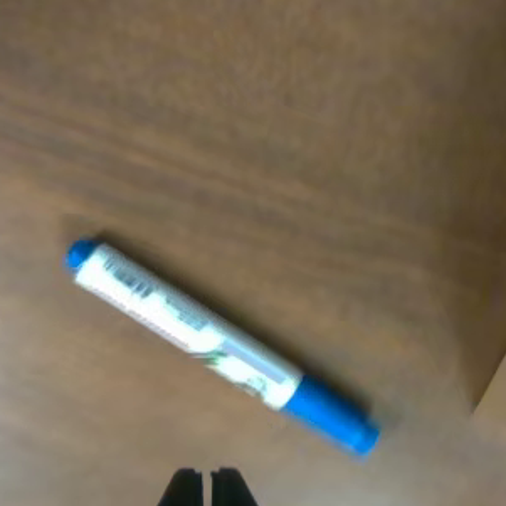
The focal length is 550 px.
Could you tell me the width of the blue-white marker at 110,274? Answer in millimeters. roughly 19 mm
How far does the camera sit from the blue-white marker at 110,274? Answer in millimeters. roughly 204 mm
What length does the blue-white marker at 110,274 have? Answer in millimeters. roughly 140 mm
